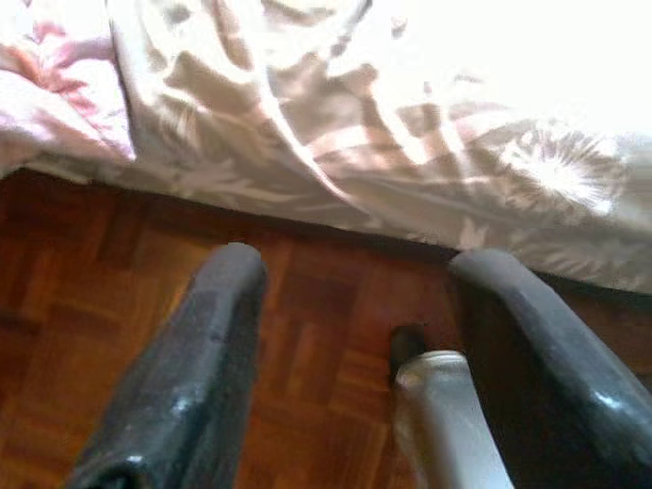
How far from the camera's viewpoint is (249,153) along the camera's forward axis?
0.337 metres

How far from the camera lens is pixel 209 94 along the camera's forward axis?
299 millimetres

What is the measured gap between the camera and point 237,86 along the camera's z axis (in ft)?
0.965

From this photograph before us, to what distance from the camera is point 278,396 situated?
2.290 ft

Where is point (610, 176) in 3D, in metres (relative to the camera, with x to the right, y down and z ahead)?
(0.201, -0.048, 0.287)

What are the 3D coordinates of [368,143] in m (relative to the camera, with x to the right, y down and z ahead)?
(0.030, -0.073, 0.299)

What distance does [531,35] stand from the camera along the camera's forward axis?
10.64 inches

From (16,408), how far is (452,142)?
38.64 inches

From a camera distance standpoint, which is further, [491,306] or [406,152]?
[406,152]

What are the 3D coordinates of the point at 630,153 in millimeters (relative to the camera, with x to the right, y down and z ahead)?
(208, -62, 277)

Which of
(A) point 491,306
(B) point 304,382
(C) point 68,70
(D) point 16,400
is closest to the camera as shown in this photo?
(A) point 491,306

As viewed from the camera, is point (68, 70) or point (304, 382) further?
point (304, 382)

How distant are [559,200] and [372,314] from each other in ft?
1.393

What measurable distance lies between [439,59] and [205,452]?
282 millimetres

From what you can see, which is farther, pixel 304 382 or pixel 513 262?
pixel 304 382

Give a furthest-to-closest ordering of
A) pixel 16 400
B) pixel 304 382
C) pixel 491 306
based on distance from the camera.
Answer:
pixel 16 400 → pixel 304 382 → pixel 491 306

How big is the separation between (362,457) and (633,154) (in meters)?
0.603

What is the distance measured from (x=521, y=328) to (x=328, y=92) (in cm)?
24.9

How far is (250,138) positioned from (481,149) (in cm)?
17.3

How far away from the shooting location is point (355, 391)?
0.691 m

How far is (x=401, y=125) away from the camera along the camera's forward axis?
0.291 meters

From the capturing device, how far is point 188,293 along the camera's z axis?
0.076 meters

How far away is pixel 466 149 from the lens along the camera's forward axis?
0.290 metres
